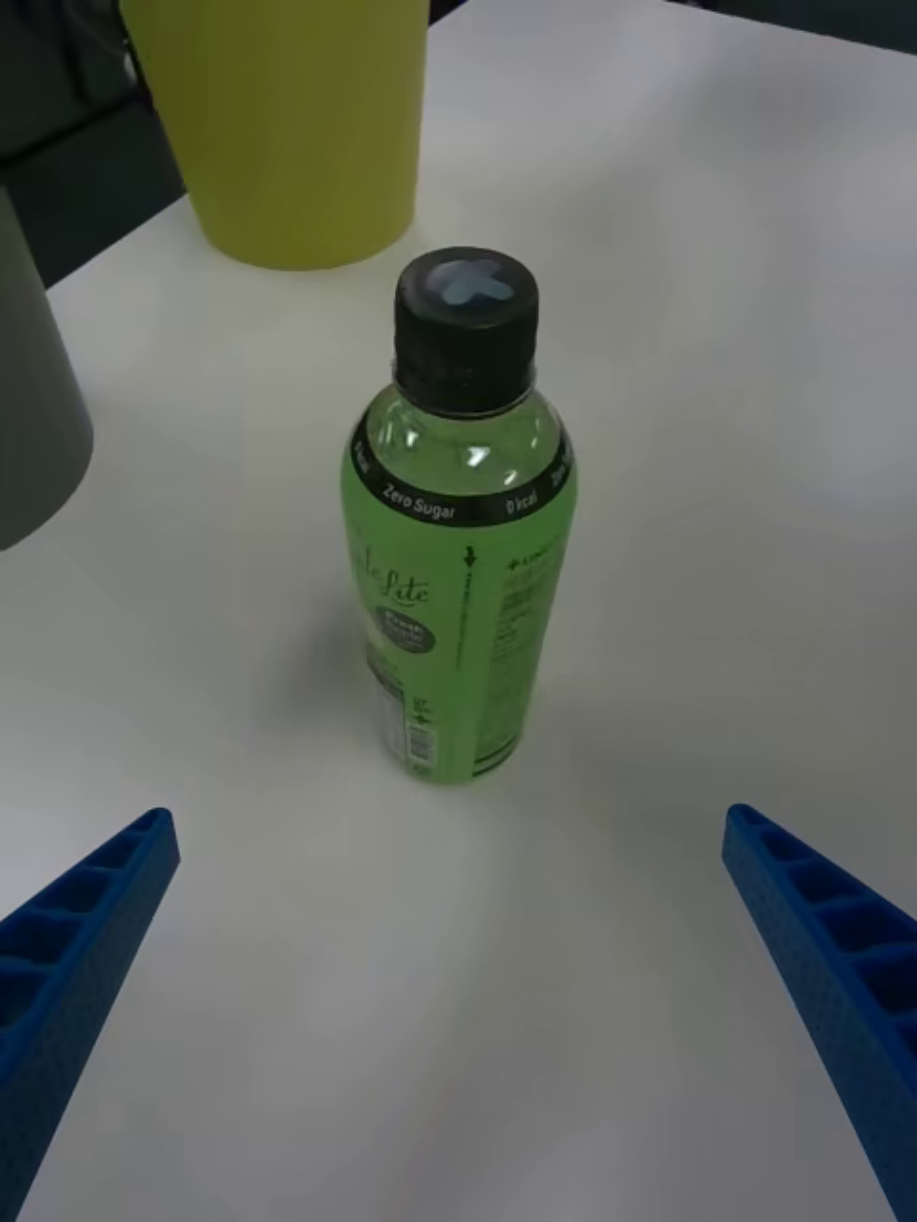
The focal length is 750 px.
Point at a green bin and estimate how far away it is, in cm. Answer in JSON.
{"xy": [287, 125], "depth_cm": 43.0}
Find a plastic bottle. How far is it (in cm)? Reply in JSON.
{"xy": [461, 552], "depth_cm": 18.2}
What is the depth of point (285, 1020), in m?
0.259
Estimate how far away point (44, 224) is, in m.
1.851
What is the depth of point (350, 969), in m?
0.269
